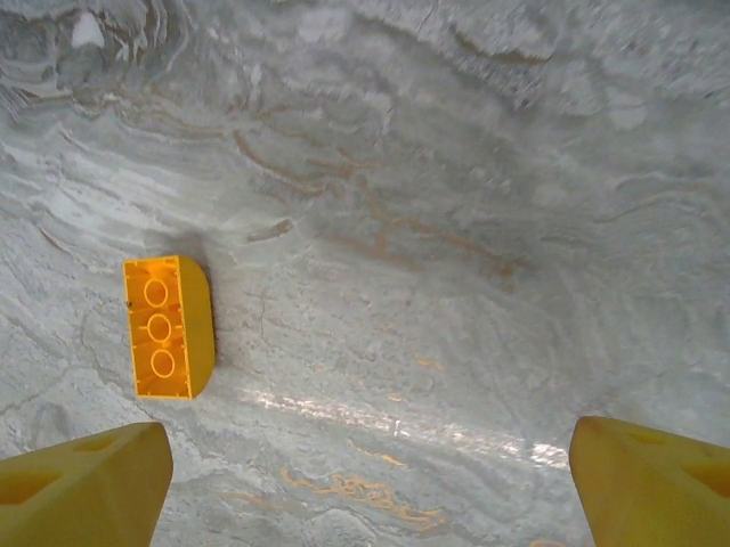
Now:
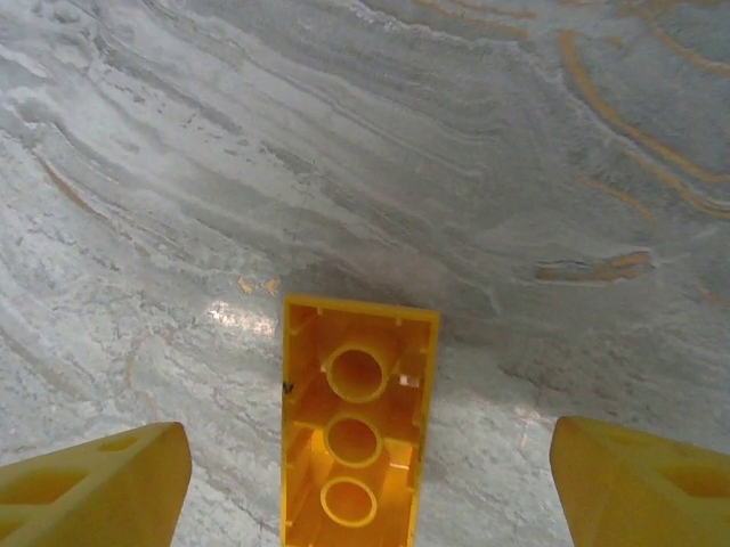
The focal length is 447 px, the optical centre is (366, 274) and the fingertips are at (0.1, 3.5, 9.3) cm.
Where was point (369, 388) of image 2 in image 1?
[161, 298]
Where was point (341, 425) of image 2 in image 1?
[154, 320]
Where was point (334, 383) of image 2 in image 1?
[148, 299]
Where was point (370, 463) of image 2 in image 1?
[167, 338]
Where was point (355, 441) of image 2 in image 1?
[160, 328]
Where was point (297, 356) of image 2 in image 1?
[132, 289]
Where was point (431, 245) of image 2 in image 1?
[204, 235]
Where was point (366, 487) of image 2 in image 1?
[169, 353]
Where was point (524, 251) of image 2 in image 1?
[241, 229]
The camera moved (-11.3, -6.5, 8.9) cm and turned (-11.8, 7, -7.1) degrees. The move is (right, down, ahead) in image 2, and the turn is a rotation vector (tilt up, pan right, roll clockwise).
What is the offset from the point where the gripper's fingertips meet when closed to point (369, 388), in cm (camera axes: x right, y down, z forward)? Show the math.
Same point in image 1: (161, 298)
Lens distortion: small
Corrected for the turn = (161, 298) rotated by (11.8, -7, 7.1) degrees = (91, 172)
Parallax in x = 91 - 369 = -278 px
Pixels from centre = 91 - 366 = -275 px
Depth = (focal length * move right - pixels from centre * move ahead) / parallax = (447 * (-11.3) - (-275) * 8.9) / (-278) = (-5051.1 - (-2447.5)) / (-278) = -2603.6 / (-278) = 9.4 cm
Right of the camera = (x - centre x) * depth / focal length = (369 - 366) * 9.4 / 447 = 0.1 cm
Down from the camera = (y - centre y) * depth / focal length = (388 - 274) * 9.4 / 447 = 2.4 cm
Offset = (right, down, depth) - fingertips = (0.1, 2.4, 9.4) - (0.1, 3.5, 9.3) = (0.0, -1.1, 0.1) cm
Between the fingers? maybe
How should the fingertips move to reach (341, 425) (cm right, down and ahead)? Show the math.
Same point in image 1: (154, 320)
Lens distortion: small
Corrected for the turn = (154, 320) rotated by (11.8, -7, 7.1) degrees = (82, 195)
Parallax in x = 82 - 341 = -259 px
Pixels from centre = 82 - 366 = -284 px
Depth = (focal length * move right - pixels from centre * move ahead) / parallax = (447 * (-11.3) - (-284) * 8.9) / (-259) = (-5051.1 - (-2527.6)) / (-259) = -2523.5 / (-259) = 9.7 cm
Right of the camera = (x - centre x) * depth / focal length = (341 - 366) * 9.7 / 447 = -0.5 cm
Down from the camera = (y - centre y) * depth / focal length = (425 - 274) * 9.7 / 447 = 3.3 cm
Offset = (right, down, depth) - fingertips = (-0.5, 3.3, 9.7) - (0.1, 3.5, 9.3) = (-0.6, -0.2, 0.4) cm
Between the fingers? yes
